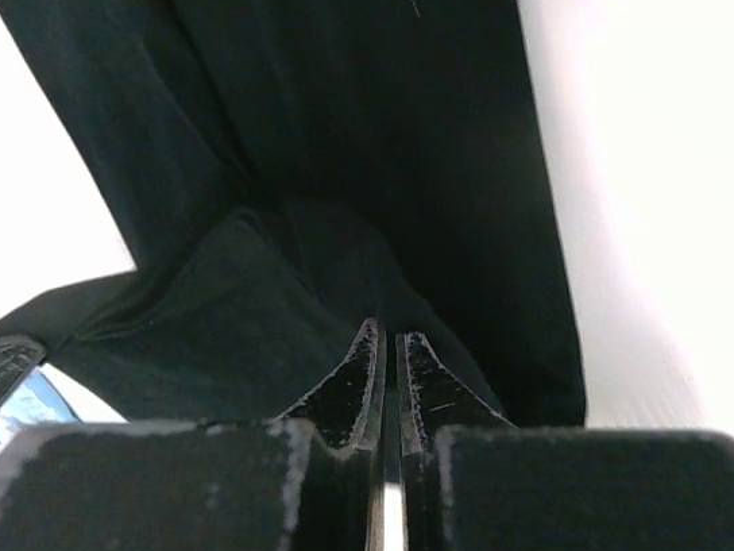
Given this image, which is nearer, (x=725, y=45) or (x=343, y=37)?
(x=725, y=45)

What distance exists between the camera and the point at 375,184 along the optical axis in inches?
8.63

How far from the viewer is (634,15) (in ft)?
0.50

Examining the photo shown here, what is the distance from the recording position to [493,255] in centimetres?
20.6

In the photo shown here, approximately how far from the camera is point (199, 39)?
239mm

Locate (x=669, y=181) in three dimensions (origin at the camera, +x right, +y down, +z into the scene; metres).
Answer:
(0.099, -0.031, 0.167)

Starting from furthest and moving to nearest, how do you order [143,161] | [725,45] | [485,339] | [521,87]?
[143,161] → [485,339] → [521,87] → [725,45]

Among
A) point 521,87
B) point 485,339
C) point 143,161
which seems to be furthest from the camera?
point 143,161

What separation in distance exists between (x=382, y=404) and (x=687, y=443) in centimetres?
6.1

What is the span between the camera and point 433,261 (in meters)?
0.22

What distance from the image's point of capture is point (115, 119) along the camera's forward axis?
0.29m

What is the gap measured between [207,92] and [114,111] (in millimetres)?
77

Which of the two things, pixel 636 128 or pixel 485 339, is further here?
pixel 485 339

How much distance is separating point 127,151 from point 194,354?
11.7 cm

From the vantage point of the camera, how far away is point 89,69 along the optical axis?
27.7 cm

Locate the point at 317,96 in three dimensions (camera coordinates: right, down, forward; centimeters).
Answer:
(-2.0, -7.3, 21.7)

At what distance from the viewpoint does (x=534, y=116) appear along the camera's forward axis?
177 millimetres

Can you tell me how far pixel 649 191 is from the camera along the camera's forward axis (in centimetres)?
17.1

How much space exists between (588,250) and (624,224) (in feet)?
0.05

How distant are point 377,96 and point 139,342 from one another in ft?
0.59

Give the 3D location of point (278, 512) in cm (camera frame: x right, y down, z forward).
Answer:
(-0.5, 1.4, 3.3)

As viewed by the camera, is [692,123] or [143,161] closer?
[692,123]

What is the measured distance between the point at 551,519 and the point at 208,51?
251 millimetres
